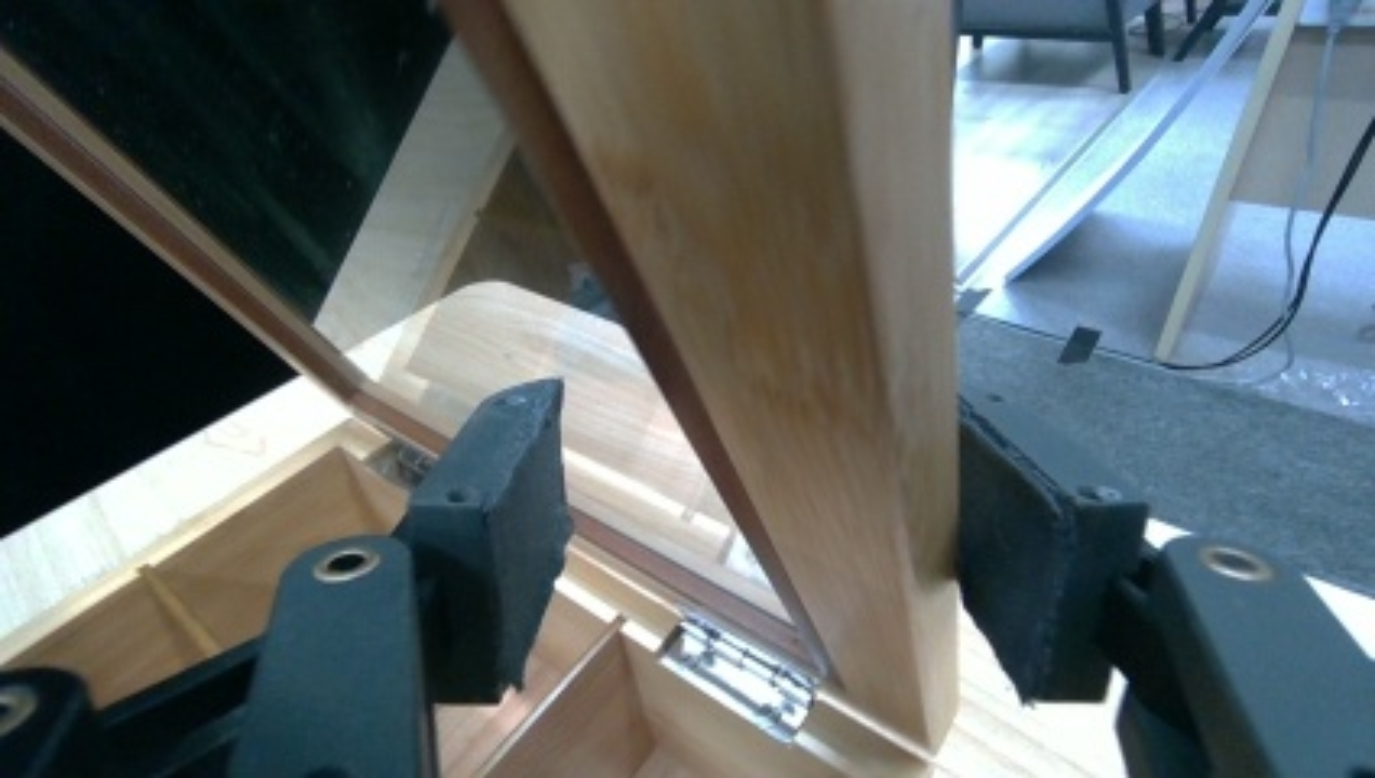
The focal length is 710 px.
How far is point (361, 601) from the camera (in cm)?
6.4
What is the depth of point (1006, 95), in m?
2.553
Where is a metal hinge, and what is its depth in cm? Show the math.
Location: (760, 688)
Opposite edges: (676, 638), (804, 714)
Span in the image = √((804 − 676)² + (714 − 638)²) = 149 px
Physical span ≈ 3.6 cm
Depth = focal length × physical span ÷ span in the image = 710 × 3.6 ÷ 149 = 17.2 cm
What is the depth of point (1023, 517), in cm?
7.8
